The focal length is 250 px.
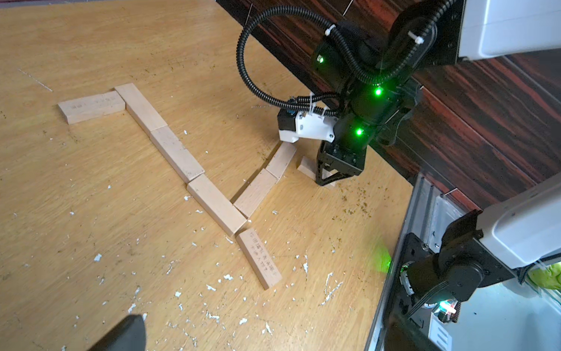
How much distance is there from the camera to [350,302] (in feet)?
1.227

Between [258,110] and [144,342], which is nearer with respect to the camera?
[144,342]

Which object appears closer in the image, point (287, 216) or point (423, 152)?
point (287, 216)

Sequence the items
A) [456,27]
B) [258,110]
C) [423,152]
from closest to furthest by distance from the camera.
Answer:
[456,27], [258,110], [423,152]

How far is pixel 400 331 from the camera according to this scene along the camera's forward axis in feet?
0.288

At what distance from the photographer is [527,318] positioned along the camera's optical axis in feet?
1.816

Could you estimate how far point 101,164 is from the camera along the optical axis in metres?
0.302

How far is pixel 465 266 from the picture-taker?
34.0 cm

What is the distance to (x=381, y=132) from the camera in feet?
1.193

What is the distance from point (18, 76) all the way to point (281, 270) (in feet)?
1.409

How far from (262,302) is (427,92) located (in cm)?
53.2

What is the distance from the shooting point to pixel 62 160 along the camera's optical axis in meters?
0.282

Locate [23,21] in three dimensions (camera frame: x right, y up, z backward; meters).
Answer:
(-0.392, 0.219, -0.358)

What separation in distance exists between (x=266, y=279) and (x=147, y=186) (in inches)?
7.56

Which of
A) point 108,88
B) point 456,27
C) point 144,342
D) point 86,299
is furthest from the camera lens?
point 108,88

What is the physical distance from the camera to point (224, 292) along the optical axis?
0.966ft

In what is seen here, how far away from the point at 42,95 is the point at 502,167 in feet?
2.698

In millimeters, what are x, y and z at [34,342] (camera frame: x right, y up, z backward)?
(-212, -135, -195)

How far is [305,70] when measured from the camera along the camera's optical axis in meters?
0.689

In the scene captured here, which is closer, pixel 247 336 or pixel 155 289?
pixel 155 289

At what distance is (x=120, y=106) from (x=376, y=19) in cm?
52.6

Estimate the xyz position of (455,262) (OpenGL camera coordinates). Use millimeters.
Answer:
(228, -109, -352)

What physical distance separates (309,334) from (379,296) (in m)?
0.146
